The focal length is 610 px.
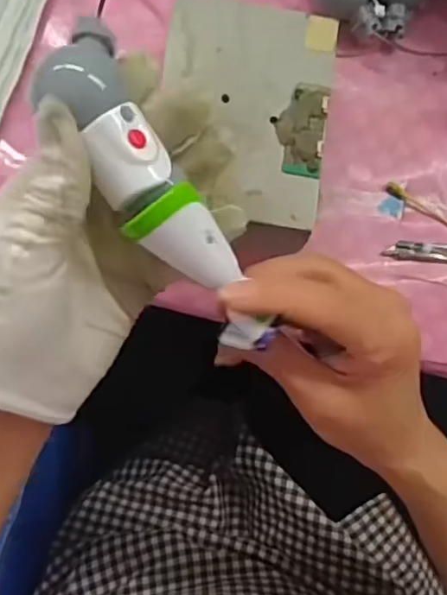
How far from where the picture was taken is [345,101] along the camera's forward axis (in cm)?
39.6

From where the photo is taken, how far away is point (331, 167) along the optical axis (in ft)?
1.277

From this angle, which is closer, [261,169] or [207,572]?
[261,169]

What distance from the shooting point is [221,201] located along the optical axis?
0.321 meters

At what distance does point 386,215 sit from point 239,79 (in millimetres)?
125

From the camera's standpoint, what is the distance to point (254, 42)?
1.116 feet

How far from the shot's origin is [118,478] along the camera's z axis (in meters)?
0.541

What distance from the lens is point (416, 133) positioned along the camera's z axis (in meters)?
0.399

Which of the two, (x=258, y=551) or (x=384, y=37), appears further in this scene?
(x=258, y=551)

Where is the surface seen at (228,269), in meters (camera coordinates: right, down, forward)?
(0.002, -0.012, 0.252)

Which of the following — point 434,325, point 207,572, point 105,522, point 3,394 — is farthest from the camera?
point 105,522

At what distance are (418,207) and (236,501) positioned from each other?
0.298 m

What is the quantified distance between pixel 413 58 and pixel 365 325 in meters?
0.243

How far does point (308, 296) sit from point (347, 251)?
0.480 ft

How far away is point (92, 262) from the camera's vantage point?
25.6 cm

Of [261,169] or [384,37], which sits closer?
[261,169]

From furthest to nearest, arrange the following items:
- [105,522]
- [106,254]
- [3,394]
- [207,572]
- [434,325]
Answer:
[105,522] > [207,572] > [434,325] > [106,254] > [3,394]

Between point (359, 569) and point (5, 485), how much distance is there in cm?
28.9

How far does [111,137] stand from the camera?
0.746ft

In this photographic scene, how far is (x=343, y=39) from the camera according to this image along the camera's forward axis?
15.61 inches

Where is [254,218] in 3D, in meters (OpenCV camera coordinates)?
(0.016, -0.041, 0.323)

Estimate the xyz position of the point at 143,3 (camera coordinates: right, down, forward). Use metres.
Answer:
(-0.051, -0.188, 0.405)

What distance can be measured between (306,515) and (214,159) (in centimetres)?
31.4
